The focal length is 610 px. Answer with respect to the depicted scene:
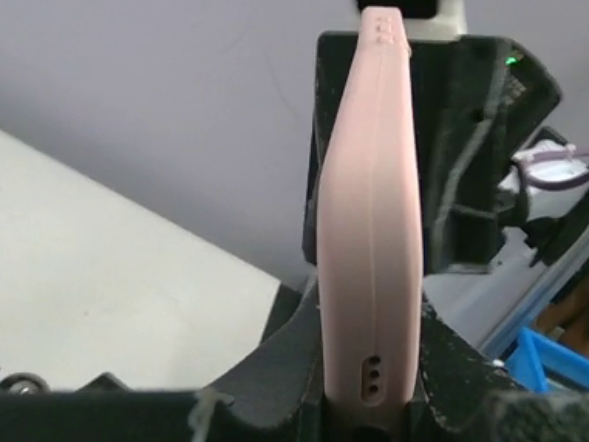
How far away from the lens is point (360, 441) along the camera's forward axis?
8.0 cm

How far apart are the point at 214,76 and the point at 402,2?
551mm

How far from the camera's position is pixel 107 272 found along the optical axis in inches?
28.17

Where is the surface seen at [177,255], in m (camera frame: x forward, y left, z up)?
(0.800, 0.147, -0.044)

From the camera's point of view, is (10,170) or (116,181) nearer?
(10,170)

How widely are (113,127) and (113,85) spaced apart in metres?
0.058

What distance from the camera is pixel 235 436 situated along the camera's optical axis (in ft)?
0.136

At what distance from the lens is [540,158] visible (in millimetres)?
523

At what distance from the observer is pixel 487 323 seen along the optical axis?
0.907 meters

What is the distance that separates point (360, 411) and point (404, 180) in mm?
31

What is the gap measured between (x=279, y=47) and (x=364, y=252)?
29.05 inches

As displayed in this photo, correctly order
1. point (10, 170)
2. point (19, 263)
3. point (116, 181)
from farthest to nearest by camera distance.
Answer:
point (116, 181) → point (10, 170) → point (19, 263)

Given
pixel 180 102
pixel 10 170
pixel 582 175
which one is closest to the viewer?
pixel 582 175

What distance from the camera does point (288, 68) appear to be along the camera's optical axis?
2.578 feet

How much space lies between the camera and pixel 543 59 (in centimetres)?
72.1

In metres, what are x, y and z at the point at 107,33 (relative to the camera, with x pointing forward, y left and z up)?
(0.805, 0.235, 0.239)

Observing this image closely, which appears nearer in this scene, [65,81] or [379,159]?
[379,159]

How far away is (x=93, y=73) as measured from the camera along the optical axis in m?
0.830

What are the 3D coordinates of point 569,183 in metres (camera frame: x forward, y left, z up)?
(0.524, -0.250, 0.035)

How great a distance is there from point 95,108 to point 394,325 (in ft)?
2.757

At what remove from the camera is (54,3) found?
0.799 metres

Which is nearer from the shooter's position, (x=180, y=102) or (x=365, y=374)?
(x=365, y=374)
